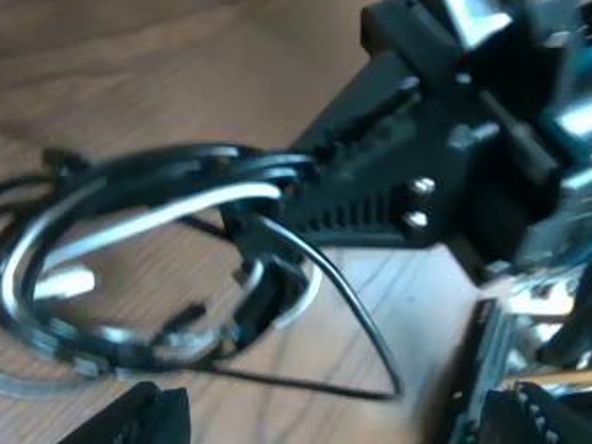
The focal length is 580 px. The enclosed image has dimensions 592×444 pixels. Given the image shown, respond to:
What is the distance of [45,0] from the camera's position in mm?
300

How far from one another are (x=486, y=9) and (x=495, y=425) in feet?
0.352

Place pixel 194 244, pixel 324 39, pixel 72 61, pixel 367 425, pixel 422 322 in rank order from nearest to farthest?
pixel 72 61 → pixel 194 244 → pixel 367 425 → pixel 324 39 → pixel 422 322

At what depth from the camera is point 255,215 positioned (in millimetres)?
184

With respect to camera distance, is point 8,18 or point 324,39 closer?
point 8,18

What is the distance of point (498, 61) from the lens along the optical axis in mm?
179

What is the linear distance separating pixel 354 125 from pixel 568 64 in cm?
6.7

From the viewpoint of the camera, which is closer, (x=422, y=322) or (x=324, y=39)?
(x=324, y=39)

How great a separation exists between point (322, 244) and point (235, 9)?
10.87 inches

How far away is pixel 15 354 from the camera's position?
25.6cm

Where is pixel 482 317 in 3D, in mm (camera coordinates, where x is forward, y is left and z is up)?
(638, -211, -107)

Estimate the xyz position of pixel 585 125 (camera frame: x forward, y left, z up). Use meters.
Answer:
(0.194, -0.102, 0.034)

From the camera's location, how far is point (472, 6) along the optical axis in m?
0.141

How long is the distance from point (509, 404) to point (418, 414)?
45.6 centimetres

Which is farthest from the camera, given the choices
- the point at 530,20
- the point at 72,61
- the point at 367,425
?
the point at 367,425

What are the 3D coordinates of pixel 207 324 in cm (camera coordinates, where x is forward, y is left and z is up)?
(34.0, 5.1, -5.9)

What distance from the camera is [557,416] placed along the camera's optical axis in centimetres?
7.6

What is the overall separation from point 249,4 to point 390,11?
25.7cm

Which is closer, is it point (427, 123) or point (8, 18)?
point (427, 123)

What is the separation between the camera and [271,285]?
0.705 ft

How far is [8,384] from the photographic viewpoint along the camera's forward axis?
0.251 meters

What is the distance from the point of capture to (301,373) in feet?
1.302

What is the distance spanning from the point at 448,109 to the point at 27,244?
0.129 meters
